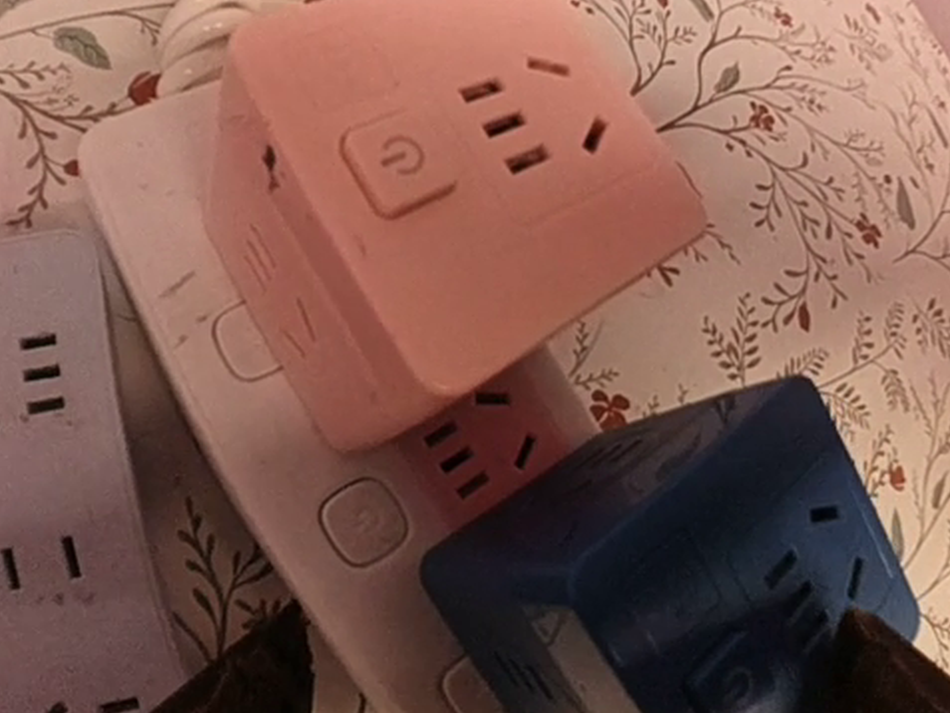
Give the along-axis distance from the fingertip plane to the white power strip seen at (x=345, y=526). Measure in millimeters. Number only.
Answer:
30
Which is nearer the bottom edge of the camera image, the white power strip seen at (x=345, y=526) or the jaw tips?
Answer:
the jaw tips
